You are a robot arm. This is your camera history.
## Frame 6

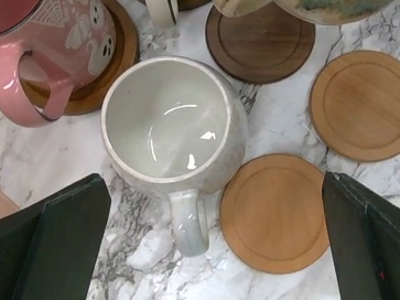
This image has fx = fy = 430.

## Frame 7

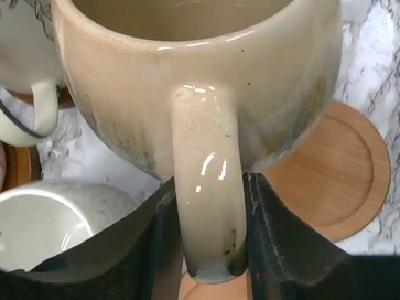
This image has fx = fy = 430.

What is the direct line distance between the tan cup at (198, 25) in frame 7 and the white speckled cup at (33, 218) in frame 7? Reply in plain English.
Around 13.9 cm.

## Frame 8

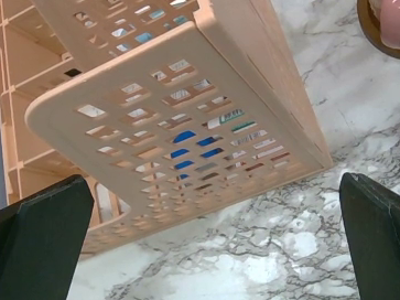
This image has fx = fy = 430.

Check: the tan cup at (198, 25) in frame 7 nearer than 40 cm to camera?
yes

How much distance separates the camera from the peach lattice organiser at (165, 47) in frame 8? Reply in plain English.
14.3 cm or so.

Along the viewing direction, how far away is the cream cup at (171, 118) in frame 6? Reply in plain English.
I'd say 33.8 cm.

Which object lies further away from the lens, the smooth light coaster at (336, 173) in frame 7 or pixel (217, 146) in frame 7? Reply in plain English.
Looks like the smooth light coaster at (336, 173) in frame 7.

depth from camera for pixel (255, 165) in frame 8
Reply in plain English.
30.9 cm or so.

